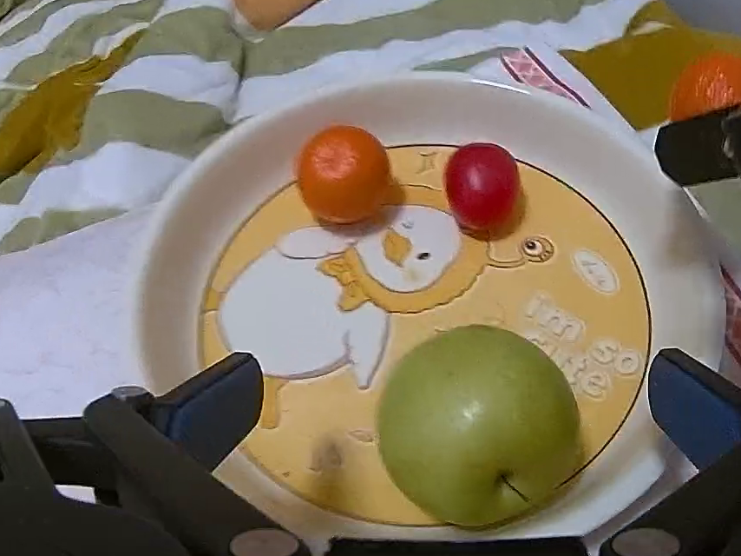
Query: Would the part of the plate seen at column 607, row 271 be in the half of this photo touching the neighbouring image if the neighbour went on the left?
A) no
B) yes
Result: A)
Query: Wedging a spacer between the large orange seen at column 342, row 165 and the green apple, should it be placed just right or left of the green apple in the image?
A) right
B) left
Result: B)
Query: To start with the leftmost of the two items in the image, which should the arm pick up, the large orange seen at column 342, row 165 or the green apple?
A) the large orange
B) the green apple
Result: A)
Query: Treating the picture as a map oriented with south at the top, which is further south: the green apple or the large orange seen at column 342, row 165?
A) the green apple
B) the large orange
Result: B)
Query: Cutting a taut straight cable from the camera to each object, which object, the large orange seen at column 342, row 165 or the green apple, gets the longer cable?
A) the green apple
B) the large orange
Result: B)
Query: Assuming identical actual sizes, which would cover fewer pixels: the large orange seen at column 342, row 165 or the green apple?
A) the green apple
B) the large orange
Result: B)
